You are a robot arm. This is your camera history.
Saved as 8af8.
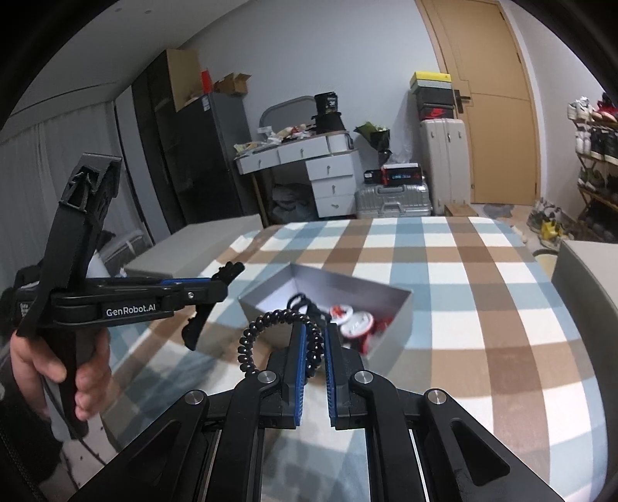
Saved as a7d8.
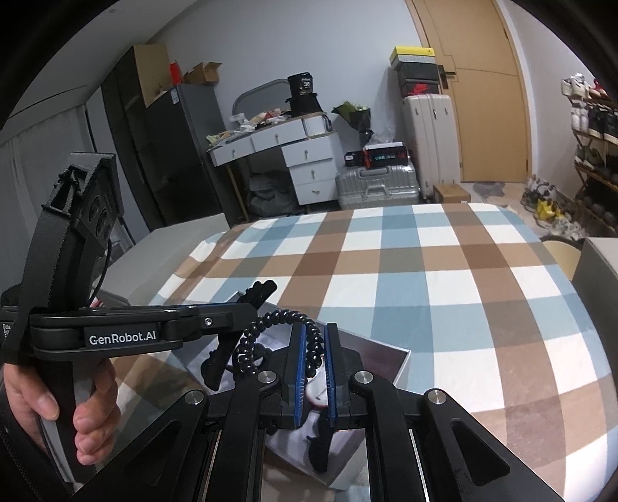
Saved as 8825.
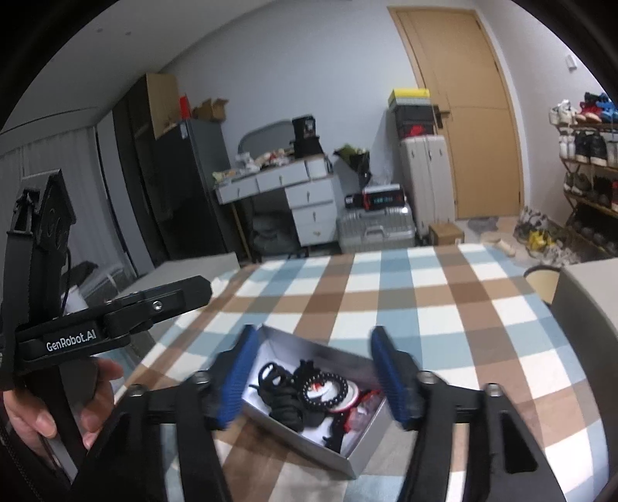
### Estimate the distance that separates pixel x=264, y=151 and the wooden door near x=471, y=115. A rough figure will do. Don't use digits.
One hundred eighty-eight centimetres.

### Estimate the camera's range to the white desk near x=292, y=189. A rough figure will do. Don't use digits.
One hundred sixty-four centimetres.

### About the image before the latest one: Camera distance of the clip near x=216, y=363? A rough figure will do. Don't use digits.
Fifteen centimetres.

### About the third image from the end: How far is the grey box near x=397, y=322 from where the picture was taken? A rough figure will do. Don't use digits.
Twenty centimetres.

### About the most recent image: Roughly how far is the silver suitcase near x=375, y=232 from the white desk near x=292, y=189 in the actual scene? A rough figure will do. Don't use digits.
Sixty-seven centimetres.

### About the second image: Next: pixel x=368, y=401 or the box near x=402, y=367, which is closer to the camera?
Pixel x=368, y=401.

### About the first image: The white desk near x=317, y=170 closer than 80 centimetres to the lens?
No.

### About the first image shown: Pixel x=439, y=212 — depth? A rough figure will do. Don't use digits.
One hundred forty-five centimetres.

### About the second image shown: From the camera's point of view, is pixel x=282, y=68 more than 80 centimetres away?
Yes.

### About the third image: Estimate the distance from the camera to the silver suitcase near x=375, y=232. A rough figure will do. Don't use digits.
One hundred thirty-nine centimetres.

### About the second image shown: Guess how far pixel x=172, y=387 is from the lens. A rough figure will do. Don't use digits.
Twenty-two centimetres.

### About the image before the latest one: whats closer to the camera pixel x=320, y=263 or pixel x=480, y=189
Pixel x=320, y=263.

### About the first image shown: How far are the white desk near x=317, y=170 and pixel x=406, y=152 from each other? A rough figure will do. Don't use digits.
Sixty-seven centimetres.

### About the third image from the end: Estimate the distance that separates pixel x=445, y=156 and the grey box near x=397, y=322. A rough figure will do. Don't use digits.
One hundred fifty-one centimetres.

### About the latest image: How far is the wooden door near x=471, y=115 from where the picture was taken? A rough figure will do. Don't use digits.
One hundred thirty-eight centimetres.

